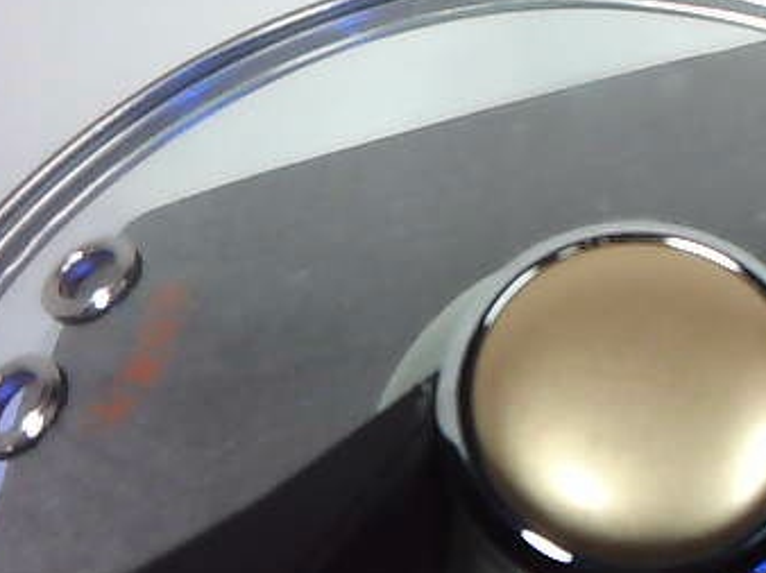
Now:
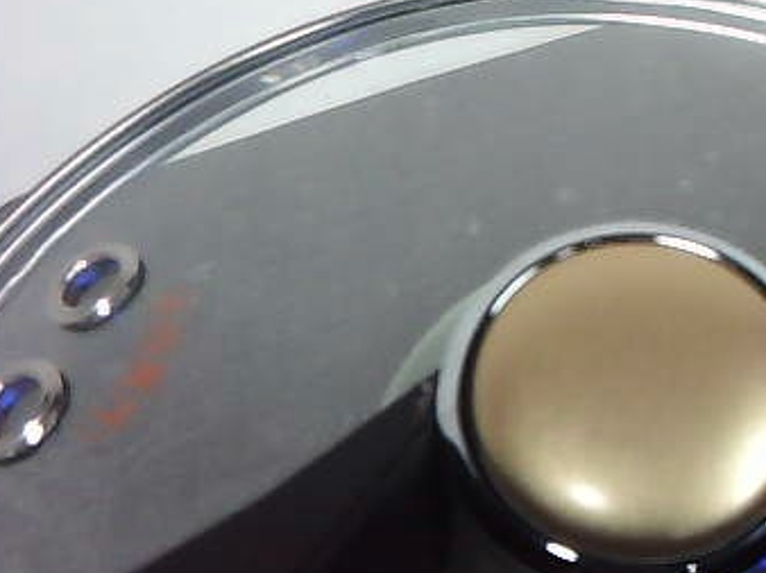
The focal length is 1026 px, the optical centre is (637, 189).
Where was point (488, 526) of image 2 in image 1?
on the gripper
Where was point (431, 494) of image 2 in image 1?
on the gripper
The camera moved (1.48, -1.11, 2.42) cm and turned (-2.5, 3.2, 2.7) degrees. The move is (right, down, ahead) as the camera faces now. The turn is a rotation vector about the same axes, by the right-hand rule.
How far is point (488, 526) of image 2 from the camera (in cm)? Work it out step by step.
In image 1: it moves with the camera, so can't triangulate
Depth ≈ 10.1 cm
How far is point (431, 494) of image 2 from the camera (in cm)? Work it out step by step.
In image 1: it moves with the camera, so can't triangulate
Depth ≈ 11.1 cm
